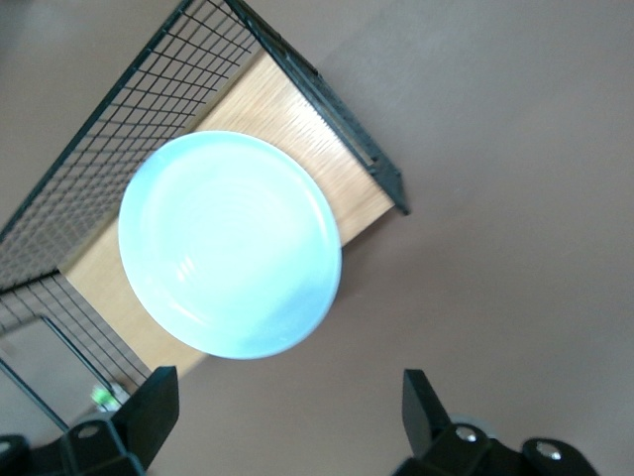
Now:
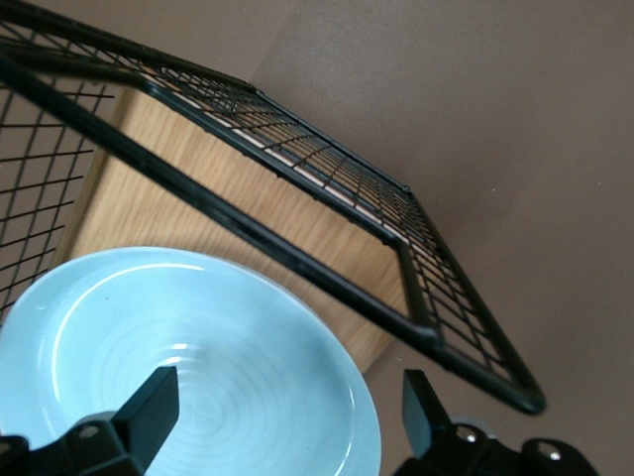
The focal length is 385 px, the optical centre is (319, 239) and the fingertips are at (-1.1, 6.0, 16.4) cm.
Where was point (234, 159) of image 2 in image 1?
[303, 105]
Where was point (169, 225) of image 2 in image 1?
[256, 131]
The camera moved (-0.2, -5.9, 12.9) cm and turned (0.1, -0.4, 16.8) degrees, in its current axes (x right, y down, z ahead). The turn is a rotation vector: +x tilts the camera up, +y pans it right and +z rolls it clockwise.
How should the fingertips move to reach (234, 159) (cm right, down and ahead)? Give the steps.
Match in image 1: (303, 105)
Lens distortion: small
Without the rotation = (303, 105) rotated by (-0.1, 0.4, -16.8) degrees = (268, 116)
Parallax in y = 116 − 159 = -43 px
Pixels from centre = 116 − 239 = -123 px
Depth = (focal length × move down − pixels from centre × move ahead) / parallax = (385 × (-5.9) − (-123) × 12.9) / (-43) = (-2271.5 − (-1586.7)) / (-43) = -684.8 / (-43) = 15.9 cm
Right of the camera = (x − centre x) × depth / focal length = (234 − 319) × 15.9 / 385 = -3.5 cm
Down from the camera = (y − centre y) × depth / focal length = (159 − 239) × 15.9 / 385 = -3.3 cm
From the fingertips = (right, down, depth) − fingertips = (-3.5, -3.3, 15.9) − (-1.1, 6.0, 16.4) = (-2.4, -9.3, -0.5) cm
Between the fingers? no
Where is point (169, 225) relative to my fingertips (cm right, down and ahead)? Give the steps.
Match in image 1: (256, 131)
Lens distortion: small
Without the rotation = (256, 131) rotated by (-0.1, 0.4, -16.8) degrees = (230, 154)
Parallax in y = 154 − 225 = -71 px
Pixels from centre = 154 − 239 = -85 px
Depth = (focal length × move down − pixels from centre × move ahead) / parallax = (385 × (-5.9) − (-85) × 12.9) / (-71) = (-2271.5 − (-1096.5)) / (-71) = -1175 / (-71) = 16.5 cm
Right of the camera = (x − centre x) × depth / focal length = (169 − 319) × 16.5 / 385 = -6.4 cm
Down from the camera = (y − centre y) × depth / focal length = (225 − 239) × 16.5 / 385 = -0.6 cm
From the fingertips = (right, down, depth) − fingertips = (-6.4, -0.6, 16.5) − (-1.1, 6.0, 16.4) = (-5.3, -6.6, 0.1) cm
Between the fingers? no
